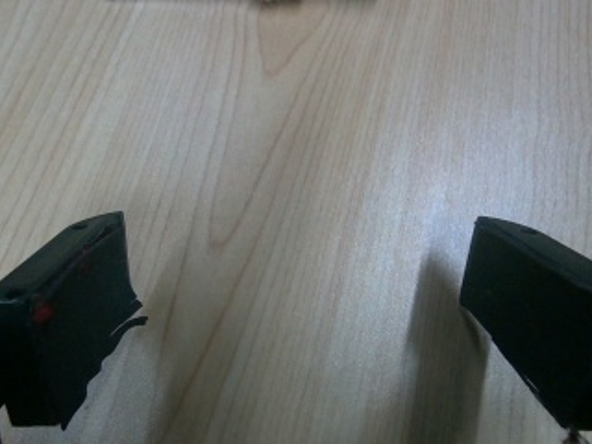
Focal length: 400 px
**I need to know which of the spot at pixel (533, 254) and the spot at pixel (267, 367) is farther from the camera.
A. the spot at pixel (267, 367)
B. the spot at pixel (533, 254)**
A. the spot at pixel (267, 367)

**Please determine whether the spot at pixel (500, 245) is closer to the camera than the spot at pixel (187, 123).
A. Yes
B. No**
A. Yes

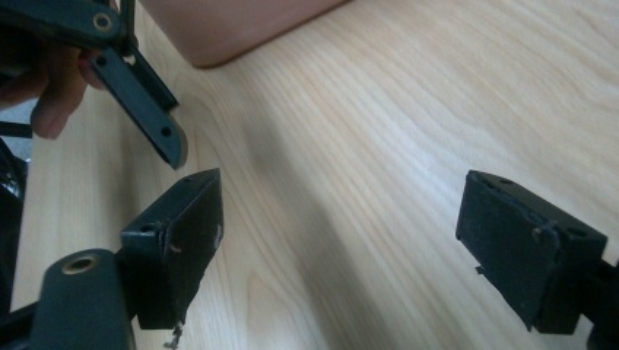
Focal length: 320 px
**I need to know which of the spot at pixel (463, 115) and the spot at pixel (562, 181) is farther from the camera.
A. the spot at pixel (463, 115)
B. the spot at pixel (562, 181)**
A. the spot at pixel (463, 115)

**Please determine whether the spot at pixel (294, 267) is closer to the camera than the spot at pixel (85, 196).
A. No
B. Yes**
B. Yes

